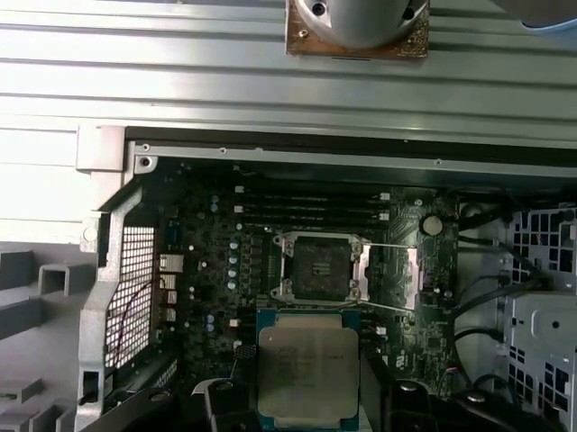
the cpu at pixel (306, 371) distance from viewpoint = 15.0 centimetres
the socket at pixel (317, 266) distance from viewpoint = 37.2 centimetres
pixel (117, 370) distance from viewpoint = 25.9 centimetres
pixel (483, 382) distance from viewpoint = 37.9 centimetres
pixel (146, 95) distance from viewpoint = 40.2 centimetres
